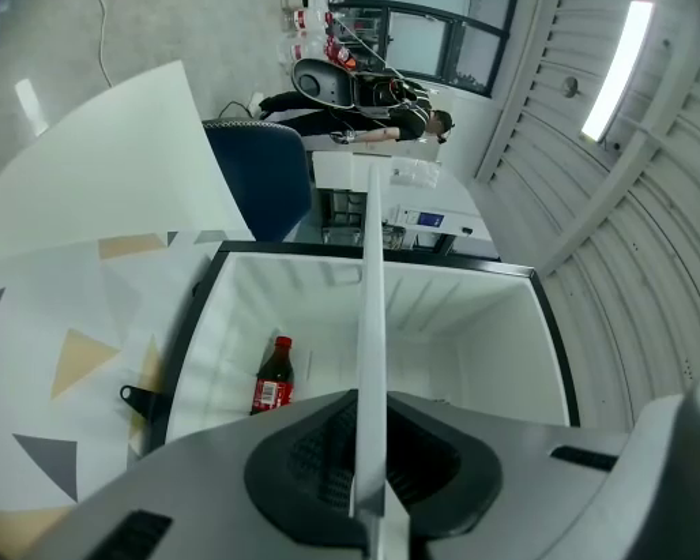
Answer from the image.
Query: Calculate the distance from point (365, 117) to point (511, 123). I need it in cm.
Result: Approx. 223.7 centimeters
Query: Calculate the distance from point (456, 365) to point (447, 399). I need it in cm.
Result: Approx. 7.0 centimeters
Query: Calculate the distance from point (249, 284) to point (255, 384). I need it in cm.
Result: Approx. 16.0 centimeters
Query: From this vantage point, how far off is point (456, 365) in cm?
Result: Approx. 35.1 centimeters
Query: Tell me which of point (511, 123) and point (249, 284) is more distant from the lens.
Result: Point (511, 123)
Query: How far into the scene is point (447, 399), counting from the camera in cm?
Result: Approx. 31.6 centimeters
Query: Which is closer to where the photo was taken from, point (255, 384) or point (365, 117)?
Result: Point (255, 384)
